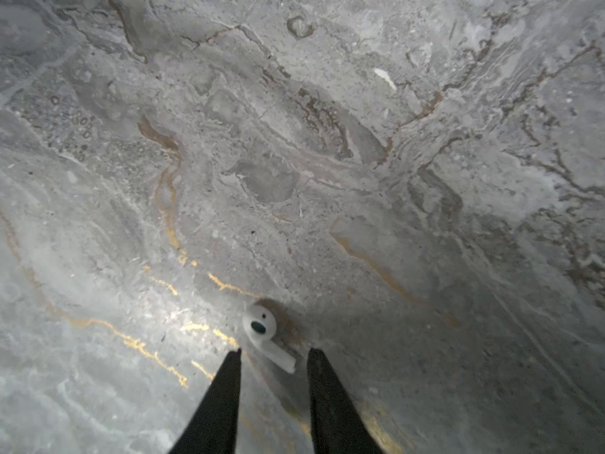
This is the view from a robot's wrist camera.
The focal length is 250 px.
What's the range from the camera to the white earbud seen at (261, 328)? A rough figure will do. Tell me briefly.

The distance between the lens and the white earbud seen at (261, 328) is 10 cm.

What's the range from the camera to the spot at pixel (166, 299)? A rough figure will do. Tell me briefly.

The distance between the lens and the spot at pixel (166, 299) is 12 cm.

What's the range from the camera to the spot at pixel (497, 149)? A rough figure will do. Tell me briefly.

The distance between the lens and the spot at pixel (497, 149) is 13 cm.

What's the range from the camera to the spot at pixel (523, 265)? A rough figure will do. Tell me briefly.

The distance between the lens and the spot at pixel (523, 265) is 13 cm.

